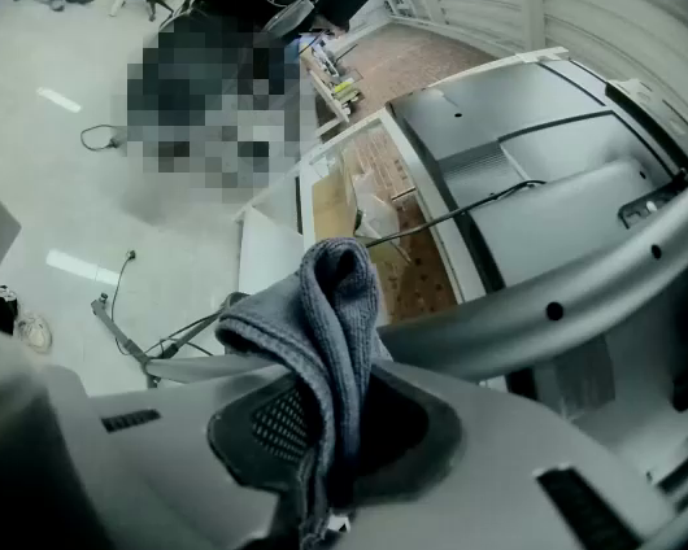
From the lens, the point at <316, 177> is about 81 centimeters away.
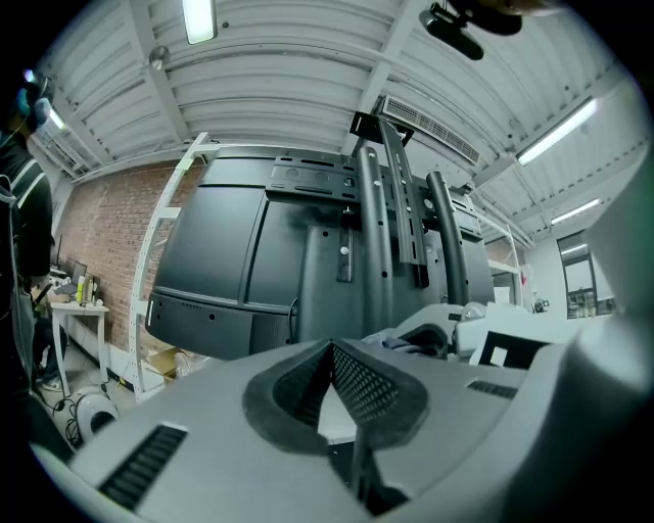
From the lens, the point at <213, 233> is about 33 centimeters away.
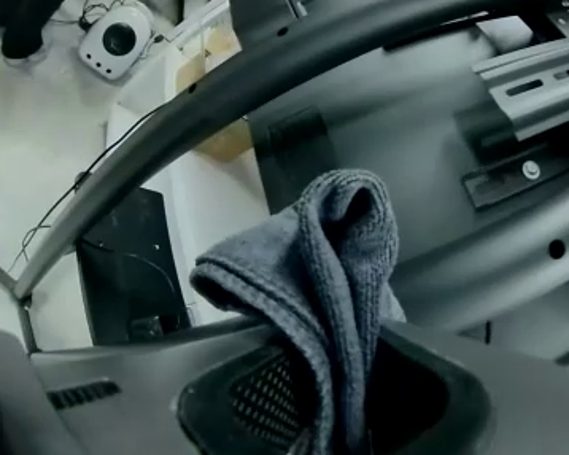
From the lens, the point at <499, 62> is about 12 centimeters away.
